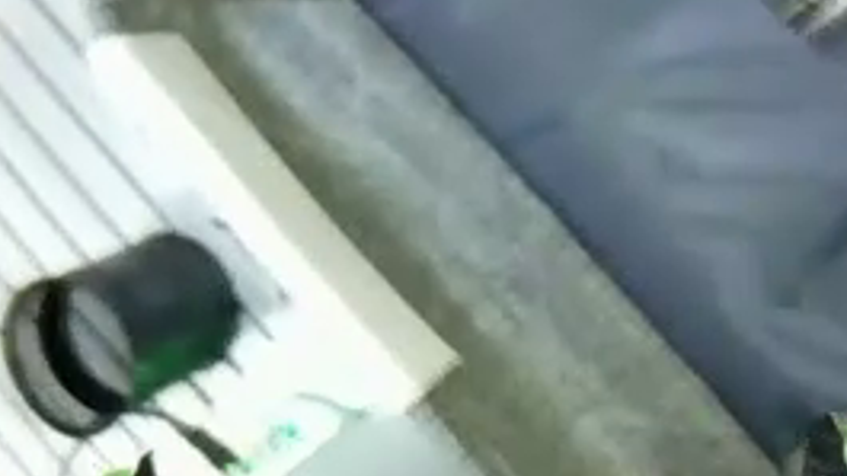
The camera sees the black can at a depth of 55.2 cm.
In reality, the black can is 7.0 cm wide.
